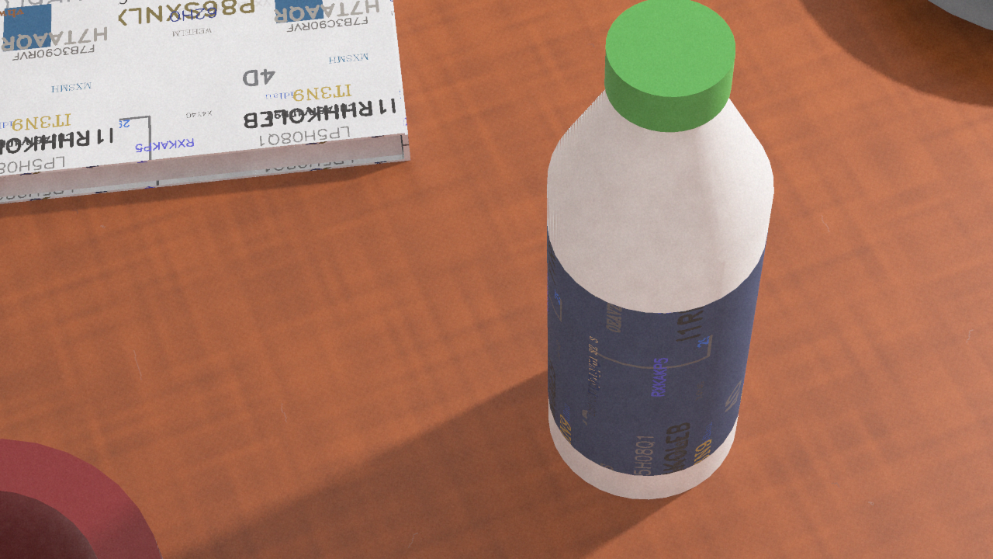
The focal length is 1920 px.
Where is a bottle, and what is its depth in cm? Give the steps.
Position in the image: (655, 258)
Edge pixels: (547, 249), (764, 249)
Apparent size = 764 − 547 = 217 px
Real size ≈ 5.6 cm
Distance = focal length × real size / apparent size = 1920 × 5.6 / 217 = 49.5 cm
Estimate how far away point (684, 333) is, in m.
0.495
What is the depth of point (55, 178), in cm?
63.3
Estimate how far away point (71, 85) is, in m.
0.646
